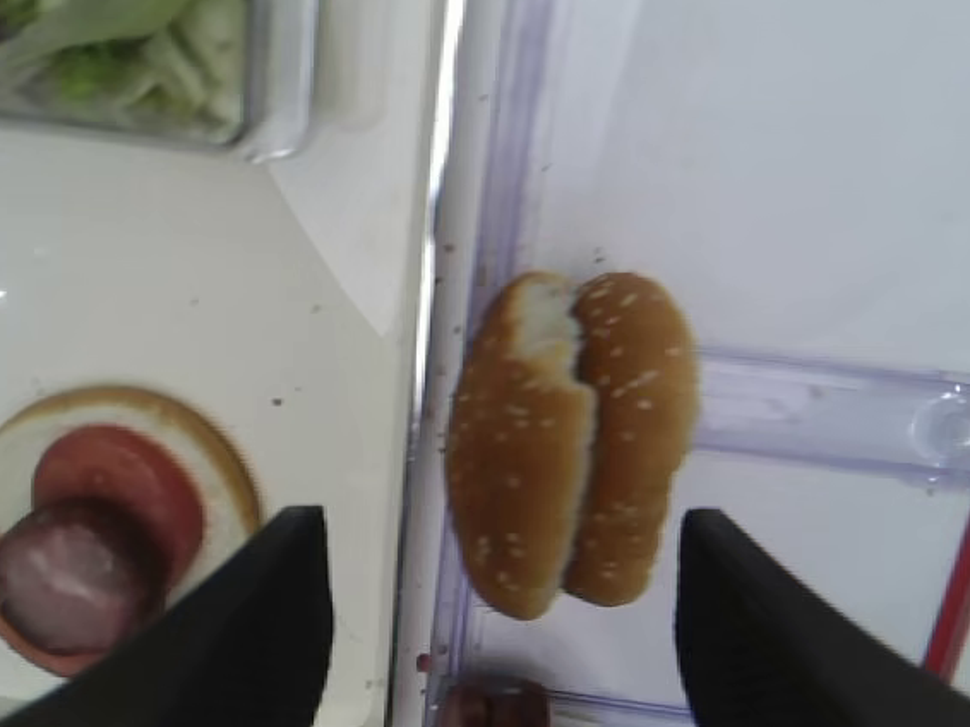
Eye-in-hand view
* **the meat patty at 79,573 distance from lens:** 249 mm
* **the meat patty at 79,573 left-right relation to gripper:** left
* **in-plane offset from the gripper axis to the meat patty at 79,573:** left 124 mm, down 80 mm
